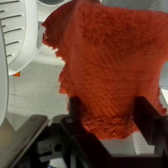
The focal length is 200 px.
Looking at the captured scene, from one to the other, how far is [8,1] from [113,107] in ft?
1.567

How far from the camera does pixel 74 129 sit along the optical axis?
11.1 cm

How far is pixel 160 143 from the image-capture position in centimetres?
11.5

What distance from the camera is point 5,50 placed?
0.773ft

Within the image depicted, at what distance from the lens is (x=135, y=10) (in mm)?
132

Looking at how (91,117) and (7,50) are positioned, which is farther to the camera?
(7,50)

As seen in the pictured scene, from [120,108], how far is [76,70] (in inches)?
1.76

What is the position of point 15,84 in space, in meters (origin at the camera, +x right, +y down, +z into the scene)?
(-0.441, 0.005, 1.287)

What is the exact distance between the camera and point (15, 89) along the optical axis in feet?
4.271

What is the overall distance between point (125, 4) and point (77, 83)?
6.6 centimetres

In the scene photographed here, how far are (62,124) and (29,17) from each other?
544mm

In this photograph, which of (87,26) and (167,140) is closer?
(167,140)

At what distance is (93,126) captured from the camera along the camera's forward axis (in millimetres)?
158

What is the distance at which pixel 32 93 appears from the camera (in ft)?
4.295

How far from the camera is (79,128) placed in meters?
0.109

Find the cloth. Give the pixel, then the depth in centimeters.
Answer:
(115, 57), 14.1 centimeters

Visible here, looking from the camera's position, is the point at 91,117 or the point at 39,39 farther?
the point at 39,39

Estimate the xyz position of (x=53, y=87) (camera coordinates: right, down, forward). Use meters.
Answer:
(-0.196, 0.022, 1.284)
